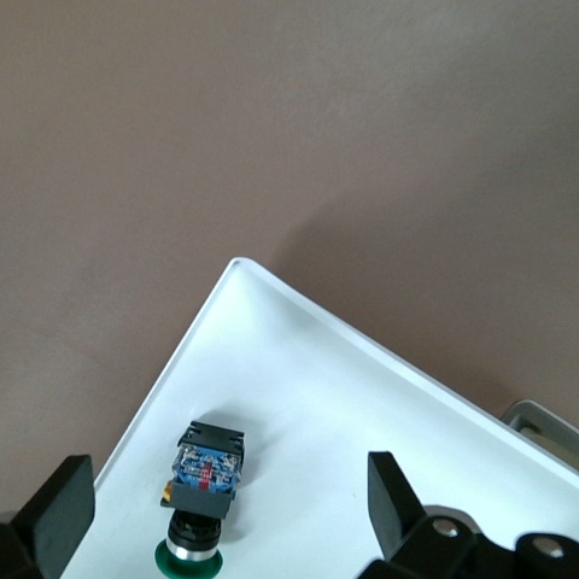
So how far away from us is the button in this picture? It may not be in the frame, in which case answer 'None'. about 25cm
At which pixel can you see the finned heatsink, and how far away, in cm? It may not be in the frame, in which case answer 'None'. None
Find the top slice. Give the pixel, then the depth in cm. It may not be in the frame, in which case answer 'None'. None
